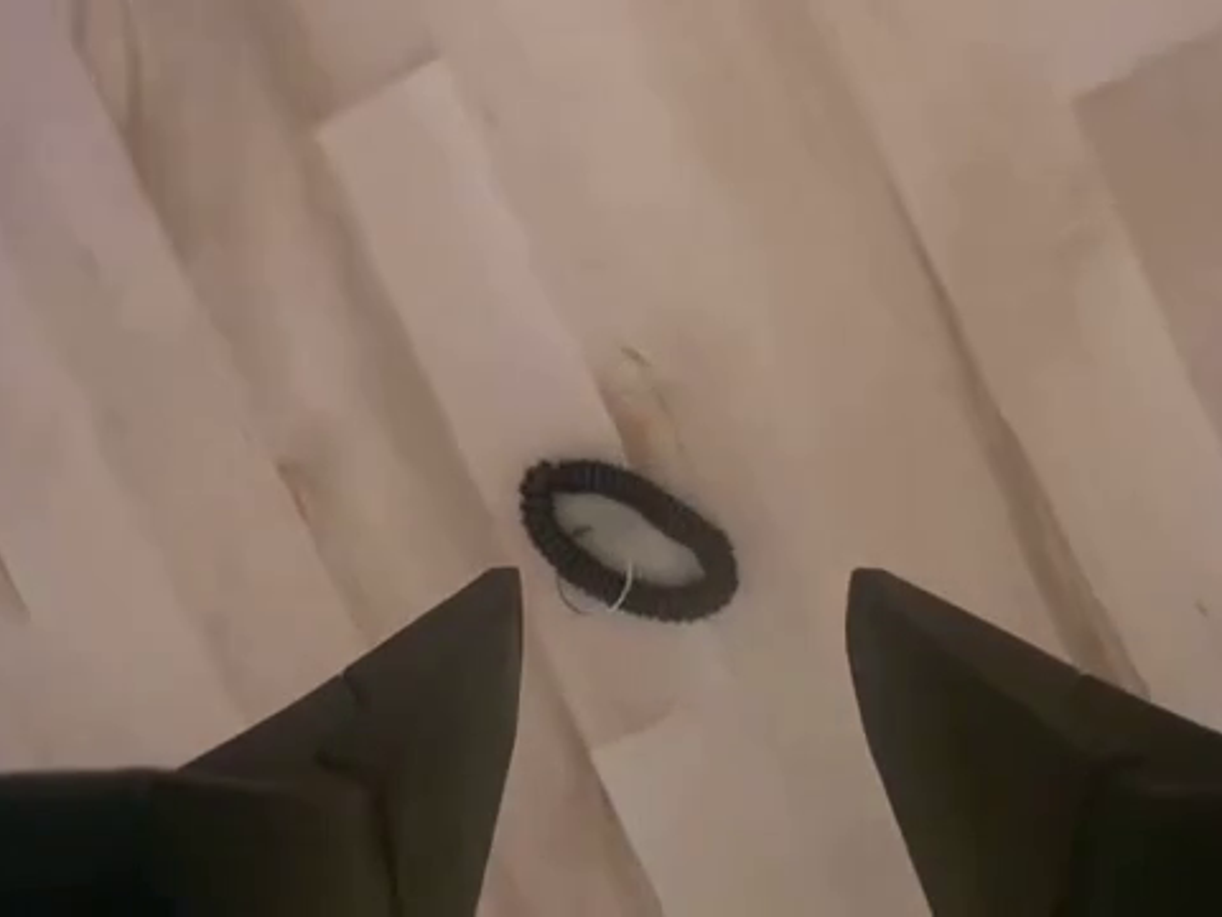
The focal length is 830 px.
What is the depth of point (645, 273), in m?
0.229
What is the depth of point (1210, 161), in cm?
20.6
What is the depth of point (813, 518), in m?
0.234
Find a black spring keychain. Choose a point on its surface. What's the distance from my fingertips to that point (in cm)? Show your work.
Where the fingertips would meet: pixel (693, 605), depth ≈ 10.9 cm
Black spring keychain: pixel (663, 602), depth ≈ 24.1 cm
Forward = object depth - fingertip depth = 24.1 - 10.9 = 13.2 cm
Right of the fingertips ≈ 0.4 cm
Down from the fingertips ≈ 2.2 cm
Total distance = √(forward² + right² + down²) = √(13.2² + 0.4² + 2.2²) = 13.4 cm
